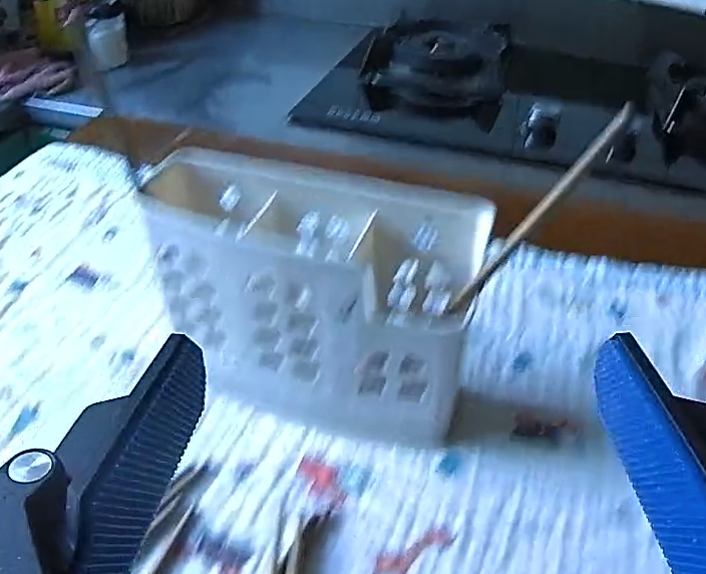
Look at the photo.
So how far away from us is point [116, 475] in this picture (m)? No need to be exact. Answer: about 0.08 m
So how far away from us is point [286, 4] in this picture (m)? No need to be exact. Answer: about 1.11 m
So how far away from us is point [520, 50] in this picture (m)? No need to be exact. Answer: about 0.99 m
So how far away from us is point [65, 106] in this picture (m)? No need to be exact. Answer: about 0.80 m
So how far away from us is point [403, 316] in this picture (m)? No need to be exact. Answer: about 0.31 m
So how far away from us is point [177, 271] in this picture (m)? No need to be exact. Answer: about 0.35 m
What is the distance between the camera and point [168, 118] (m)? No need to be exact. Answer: about 0.76 m
